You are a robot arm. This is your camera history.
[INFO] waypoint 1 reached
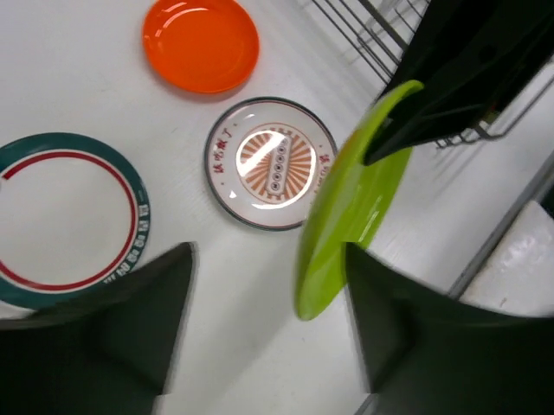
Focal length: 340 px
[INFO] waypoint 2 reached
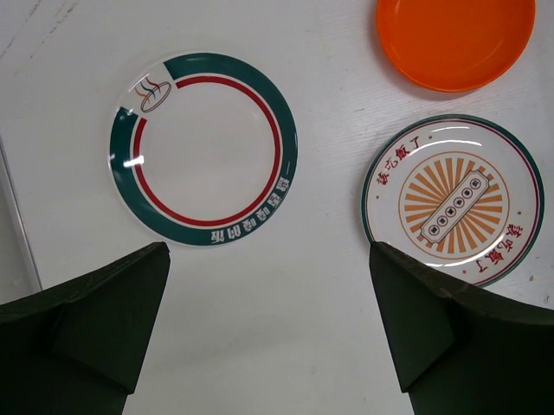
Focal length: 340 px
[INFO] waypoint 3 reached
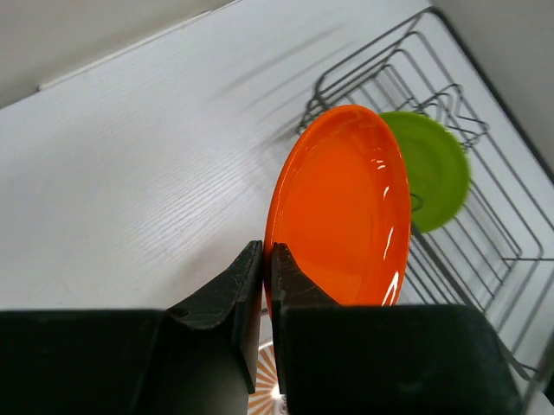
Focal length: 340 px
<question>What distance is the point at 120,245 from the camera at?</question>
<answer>12.9 inches</answer>
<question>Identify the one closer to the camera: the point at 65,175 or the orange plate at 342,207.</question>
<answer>the orange plate at 342,207</answer>
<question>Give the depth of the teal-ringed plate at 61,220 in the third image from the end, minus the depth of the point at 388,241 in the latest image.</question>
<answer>6.5 inches</answer>
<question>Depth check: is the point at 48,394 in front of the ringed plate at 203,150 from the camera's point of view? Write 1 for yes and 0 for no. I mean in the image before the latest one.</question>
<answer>1</answer>
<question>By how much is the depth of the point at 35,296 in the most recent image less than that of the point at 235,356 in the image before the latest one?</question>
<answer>3.3 inches</answer>
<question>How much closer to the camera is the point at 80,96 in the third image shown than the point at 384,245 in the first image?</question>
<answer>5.2 inches</answer>
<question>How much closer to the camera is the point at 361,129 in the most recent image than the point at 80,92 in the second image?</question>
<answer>7.0 inches</answer>
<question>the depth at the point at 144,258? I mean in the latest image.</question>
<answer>13.2 inches</answer>
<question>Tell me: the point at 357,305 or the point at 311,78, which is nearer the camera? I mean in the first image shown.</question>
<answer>the point at 357,305</answer>
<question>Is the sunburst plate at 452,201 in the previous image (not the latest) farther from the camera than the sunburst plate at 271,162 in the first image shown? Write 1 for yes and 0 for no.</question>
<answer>0</answer>
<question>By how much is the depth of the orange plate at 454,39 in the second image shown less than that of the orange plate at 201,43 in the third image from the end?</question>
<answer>4.4 inches</answer>
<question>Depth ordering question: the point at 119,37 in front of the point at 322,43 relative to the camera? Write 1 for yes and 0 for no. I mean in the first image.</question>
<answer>1</answer>
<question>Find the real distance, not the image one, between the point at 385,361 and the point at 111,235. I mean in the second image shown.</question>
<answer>13.1 inches</answer>
